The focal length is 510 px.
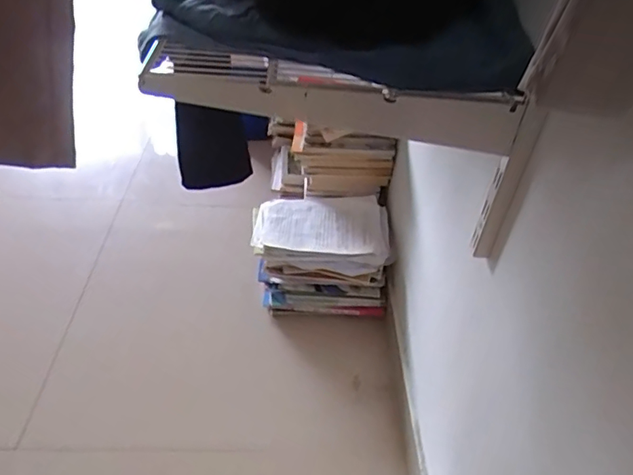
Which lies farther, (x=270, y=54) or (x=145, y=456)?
(x=145, y=456)

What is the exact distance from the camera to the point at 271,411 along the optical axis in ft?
3.716

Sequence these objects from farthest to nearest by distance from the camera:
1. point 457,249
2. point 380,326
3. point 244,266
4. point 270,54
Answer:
point 244,266
point 380,326
point 457,249
point 270,54

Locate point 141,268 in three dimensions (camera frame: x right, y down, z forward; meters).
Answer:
(-0.484, 0.085, 1.418)

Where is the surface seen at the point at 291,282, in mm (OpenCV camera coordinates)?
(-61, 112, 1280)

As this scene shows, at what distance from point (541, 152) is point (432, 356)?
1.863 ft

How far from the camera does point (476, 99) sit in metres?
0.535

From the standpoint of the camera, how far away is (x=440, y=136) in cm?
56.7

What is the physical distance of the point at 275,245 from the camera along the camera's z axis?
1.208 metres

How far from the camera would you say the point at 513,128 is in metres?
0.545

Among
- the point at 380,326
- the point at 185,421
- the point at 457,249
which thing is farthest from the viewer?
the point at 380,326

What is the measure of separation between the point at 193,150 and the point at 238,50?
44.6 centimetres

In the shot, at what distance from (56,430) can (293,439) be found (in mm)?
499

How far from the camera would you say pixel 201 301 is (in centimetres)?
133.5

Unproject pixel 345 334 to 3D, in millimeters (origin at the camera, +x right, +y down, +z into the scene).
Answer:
(70, 236, 1244)

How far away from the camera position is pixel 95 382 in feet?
3.876

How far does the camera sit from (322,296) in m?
1.286

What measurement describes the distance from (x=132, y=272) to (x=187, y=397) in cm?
41.4

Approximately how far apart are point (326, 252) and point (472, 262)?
0.397 meters

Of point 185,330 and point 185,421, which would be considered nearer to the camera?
point 185,421

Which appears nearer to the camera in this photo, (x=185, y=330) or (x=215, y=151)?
(x=215, y=151)

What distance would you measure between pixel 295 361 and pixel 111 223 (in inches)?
27.42

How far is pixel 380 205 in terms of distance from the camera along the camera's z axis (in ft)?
4.659
